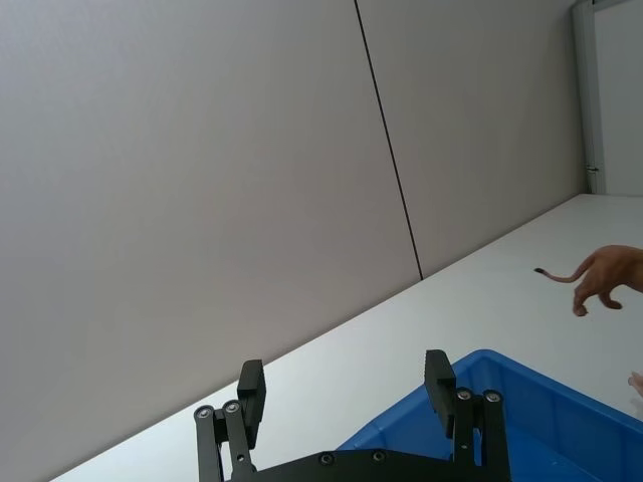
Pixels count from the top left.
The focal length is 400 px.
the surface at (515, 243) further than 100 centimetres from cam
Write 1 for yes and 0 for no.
0

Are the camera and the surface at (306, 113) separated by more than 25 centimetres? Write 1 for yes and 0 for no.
1

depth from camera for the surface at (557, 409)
29.3 centimetres

